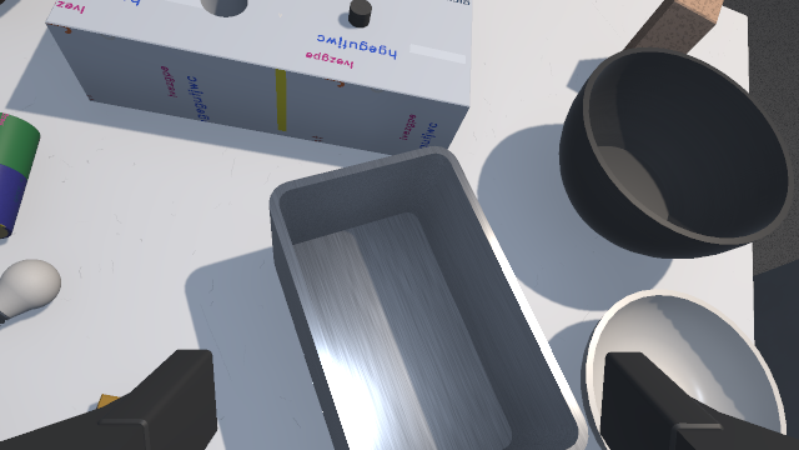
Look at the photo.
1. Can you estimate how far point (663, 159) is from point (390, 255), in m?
0.182 metres
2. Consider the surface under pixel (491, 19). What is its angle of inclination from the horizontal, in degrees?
0 degrees
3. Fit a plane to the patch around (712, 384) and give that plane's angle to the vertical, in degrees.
47 degrees
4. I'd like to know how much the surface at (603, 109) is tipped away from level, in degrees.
63 degrees
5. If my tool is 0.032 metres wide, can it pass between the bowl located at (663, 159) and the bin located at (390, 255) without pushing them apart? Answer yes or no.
Yes
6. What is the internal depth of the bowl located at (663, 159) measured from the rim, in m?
0.057 metres
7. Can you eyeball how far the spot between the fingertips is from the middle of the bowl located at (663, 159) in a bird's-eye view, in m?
0.199 metres
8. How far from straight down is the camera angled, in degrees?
27 degrees
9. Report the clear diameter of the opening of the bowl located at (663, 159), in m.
0.107 metres
